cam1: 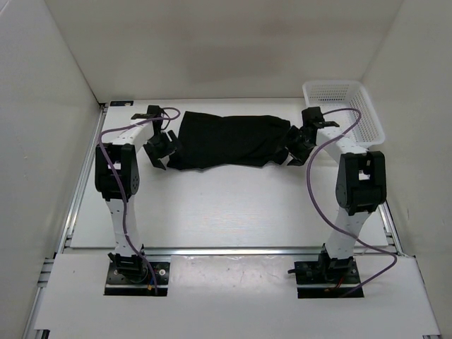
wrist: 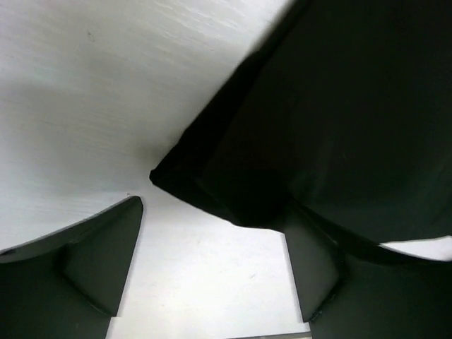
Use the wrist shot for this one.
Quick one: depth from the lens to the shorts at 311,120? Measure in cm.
approx. 13.9 centimeters
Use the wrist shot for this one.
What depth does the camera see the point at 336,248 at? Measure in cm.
approx. 8.0 centimeters
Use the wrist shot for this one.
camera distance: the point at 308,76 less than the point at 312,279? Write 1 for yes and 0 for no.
0
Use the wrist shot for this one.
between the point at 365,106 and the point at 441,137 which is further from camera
the point at 441,137
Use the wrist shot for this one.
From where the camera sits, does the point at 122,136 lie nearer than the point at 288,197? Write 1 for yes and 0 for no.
1
